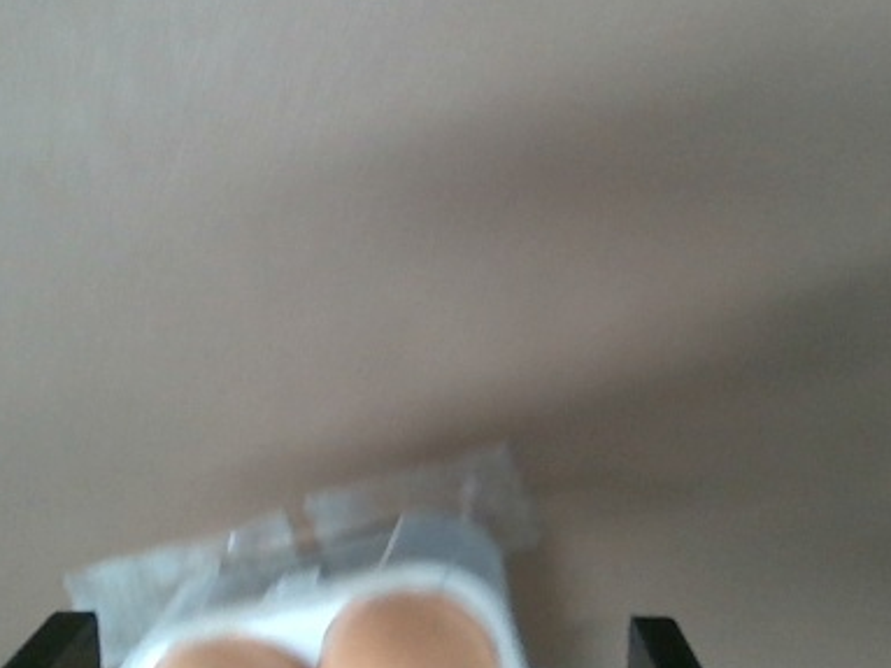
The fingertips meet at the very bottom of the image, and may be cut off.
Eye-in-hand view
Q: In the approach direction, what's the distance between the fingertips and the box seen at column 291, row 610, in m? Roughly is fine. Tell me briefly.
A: About 0.05 m along the axis.
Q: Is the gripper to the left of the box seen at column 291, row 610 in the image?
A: nope
